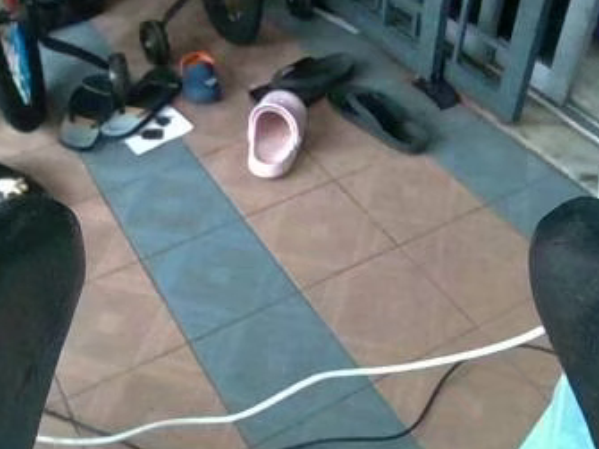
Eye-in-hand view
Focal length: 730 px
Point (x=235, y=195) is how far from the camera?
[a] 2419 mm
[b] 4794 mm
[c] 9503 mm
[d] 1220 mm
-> [d]
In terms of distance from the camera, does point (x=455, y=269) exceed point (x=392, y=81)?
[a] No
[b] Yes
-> [a]
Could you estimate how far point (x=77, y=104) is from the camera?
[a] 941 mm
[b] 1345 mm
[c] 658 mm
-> [b]
